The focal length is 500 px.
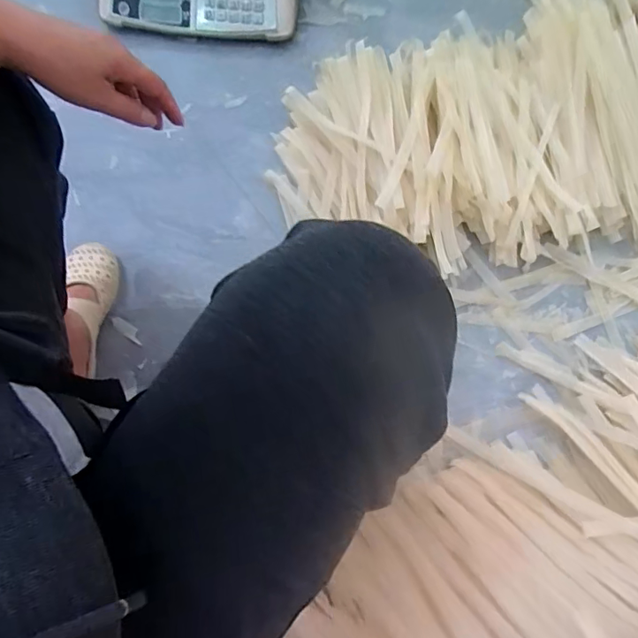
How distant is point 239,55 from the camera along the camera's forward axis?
2.906 feet

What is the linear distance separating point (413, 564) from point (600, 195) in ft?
1.906

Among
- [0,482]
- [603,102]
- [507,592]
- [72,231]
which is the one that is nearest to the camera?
[0,482]

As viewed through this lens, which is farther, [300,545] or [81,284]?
[81,284]

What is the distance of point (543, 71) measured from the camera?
0.766 m

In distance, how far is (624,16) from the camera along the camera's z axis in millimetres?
808

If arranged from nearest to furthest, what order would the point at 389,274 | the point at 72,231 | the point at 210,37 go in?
1. the point at 389,274
2. the point at 72,231
3. the point at 210,37

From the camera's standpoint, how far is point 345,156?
771mm

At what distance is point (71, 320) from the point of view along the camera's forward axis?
0.656 metres

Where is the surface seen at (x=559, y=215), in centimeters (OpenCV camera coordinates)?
(36.2, -15.6, 73.1)

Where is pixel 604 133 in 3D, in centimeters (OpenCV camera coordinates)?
(41.5, -26.9, 70.5)

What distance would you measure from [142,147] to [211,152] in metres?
0.118

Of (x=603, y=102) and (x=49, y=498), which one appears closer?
(x=49, y=498)

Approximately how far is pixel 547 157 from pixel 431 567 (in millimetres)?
610

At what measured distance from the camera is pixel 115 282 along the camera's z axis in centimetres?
76.3

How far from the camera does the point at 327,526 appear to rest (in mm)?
275

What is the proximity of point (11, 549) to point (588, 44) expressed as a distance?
902 mm

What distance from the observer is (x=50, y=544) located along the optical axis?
0.666ft

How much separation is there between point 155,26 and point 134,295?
0.501 metres

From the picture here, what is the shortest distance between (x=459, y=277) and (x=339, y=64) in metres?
0.372

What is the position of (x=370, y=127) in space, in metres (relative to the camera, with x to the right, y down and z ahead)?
(0.080, -0.290, 0.752)

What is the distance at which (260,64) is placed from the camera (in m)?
0.879

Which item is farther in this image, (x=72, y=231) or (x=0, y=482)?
(x=72, y=231)
